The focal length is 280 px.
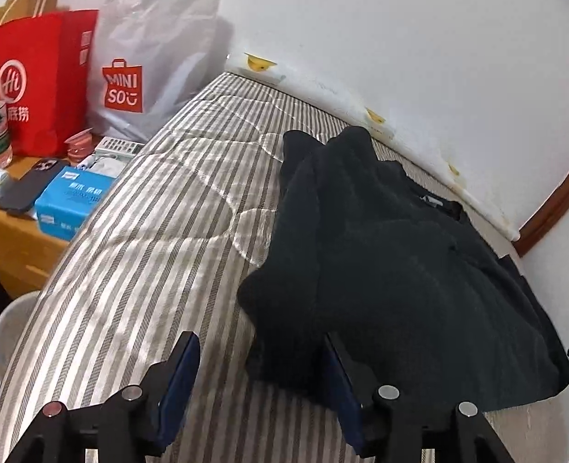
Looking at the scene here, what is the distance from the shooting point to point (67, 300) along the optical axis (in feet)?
0.380

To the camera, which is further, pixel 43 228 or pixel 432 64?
pixel 432 64

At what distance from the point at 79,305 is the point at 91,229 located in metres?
0.055

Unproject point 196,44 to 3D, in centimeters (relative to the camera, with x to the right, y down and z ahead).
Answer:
(-13.9, -32.4, 39.2)

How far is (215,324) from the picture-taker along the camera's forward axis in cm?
14.7

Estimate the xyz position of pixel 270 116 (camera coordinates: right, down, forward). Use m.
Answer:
(-0.017, -0.159, 0.370)

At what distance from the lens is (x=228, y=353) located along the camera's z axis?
13.9 cm

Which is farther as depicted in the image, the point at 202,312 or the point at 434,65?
the point at 434,65

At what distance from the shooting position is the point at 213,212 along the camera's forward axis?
207 millimetres

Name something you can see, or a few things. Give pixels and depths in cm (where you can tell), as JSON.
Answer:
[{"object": "black garment", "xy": [393, 259]}, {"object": "tissue pack", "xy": [73, 199], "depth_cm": 27.5}, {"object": "red bag", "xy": [34, 79]}, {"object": "white Miniso bag", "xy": [145, 56], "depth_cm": 34.4}, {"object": "white bucket", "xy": [11, 333]}, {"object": "wooden bedside table", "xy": [11, 231]}]

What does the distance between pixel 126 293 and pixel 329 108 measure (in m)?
0.466

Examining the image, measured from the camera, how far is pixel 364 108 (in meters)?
0.499

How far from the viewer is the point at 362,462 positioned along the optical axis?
122mm

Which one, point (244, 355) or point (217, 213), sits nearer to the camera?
point (244, 355)

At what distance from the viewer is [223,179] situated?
0.238 m

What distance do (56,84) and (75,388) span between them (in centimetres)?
44.4

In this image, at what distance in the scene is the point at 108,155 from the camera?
39.7cm

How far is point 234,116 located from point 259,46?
247 millimetres
